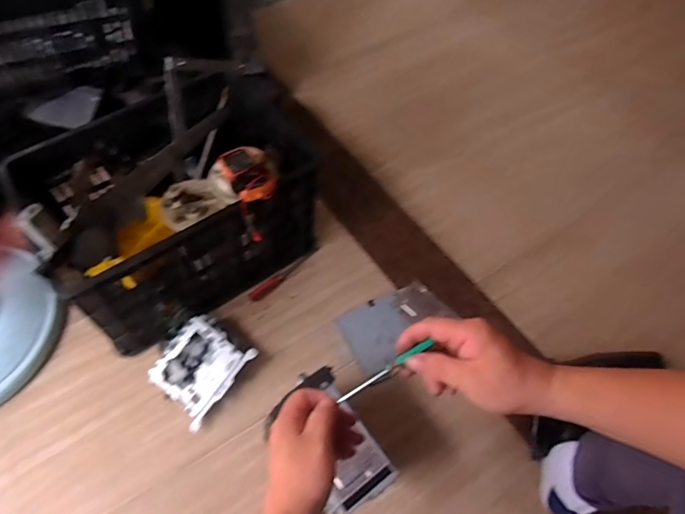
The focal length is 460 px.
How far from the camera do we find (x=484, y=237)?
1375mm

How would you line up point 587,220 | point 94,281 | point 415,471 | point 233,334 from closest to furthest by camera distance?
1. point 94,281
2. point 415,471
3. point 233,334
4. point 587,220

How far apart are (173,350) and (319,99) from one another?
38.12 inches

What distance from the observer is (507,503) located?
81.3 centimetres

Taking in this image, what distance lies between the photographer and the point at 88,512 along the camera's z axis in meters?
0.737

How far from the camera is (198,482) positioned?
774 millimetres

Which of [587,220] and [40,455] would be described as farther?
[587,220]

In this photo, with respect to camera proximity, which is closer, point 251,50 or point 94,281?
point 94,281

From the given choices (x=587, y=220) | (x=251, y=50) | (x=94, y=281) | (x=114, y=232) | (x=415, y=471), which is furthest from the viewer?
(x=587, y=220)

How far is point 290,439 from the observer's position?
0.412m

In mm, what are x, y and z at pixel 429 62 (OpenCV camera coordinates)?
(265, -607, 1479)

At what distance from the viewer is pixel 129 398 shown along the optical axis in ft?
2.724

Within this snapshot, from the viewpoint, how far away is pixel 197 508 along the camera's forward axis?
75.6 cm

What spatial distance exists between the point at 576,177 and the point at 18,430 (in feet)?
5.197

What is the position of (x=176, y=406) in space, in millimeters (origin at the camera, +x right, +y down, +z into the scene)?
(-306, 274, 819)

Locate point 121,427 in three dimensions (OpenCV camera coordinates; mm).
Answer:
(-405, 312, 805)

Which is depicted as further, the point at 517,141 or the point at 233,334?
the point at 517,141

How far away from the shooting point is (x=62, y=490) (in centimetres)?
75.0

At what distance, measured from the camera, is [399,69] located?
148.1cm

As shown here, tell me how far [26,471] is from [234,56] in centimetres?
105.2

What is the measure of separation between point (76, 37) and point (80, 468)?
2.790ft

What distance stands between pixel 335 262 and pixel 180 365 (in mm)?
404

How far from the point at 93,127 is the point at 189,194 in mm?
244
